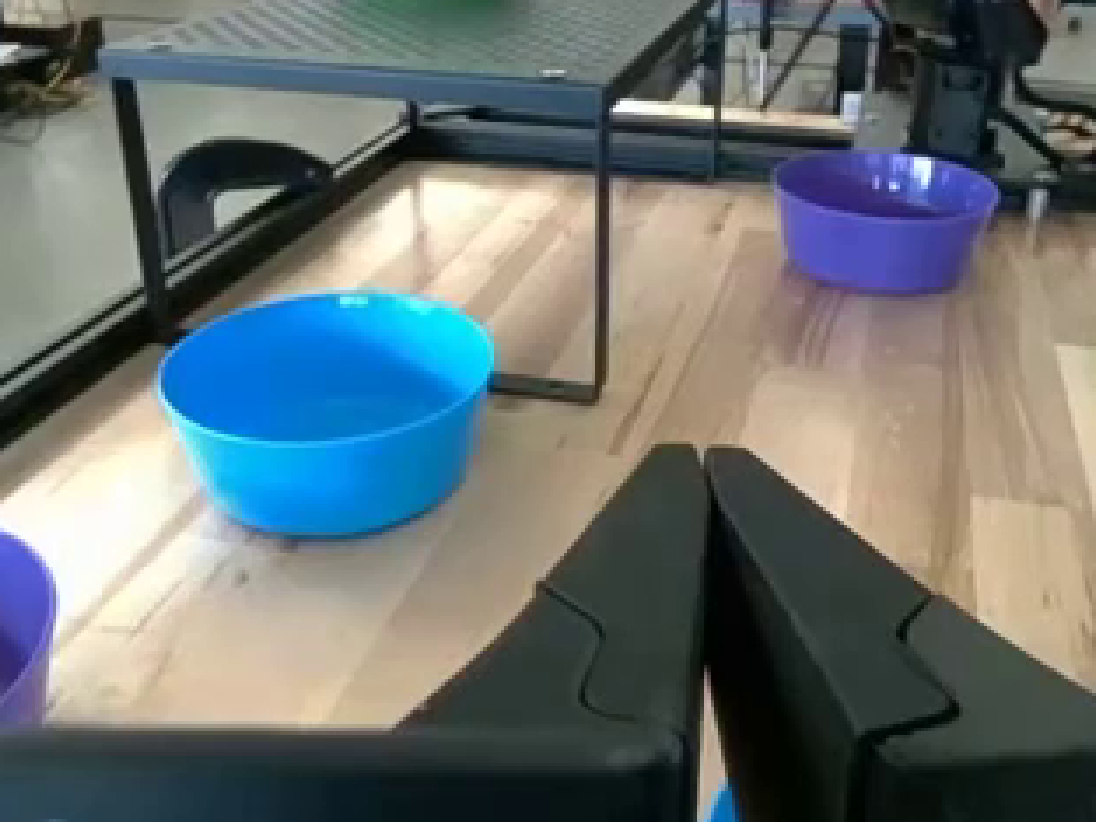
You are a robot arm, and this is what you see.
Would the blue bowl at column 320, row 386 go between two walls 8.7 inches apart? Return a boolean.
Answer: True
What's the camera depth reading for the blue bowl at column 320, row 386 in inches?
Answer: 18
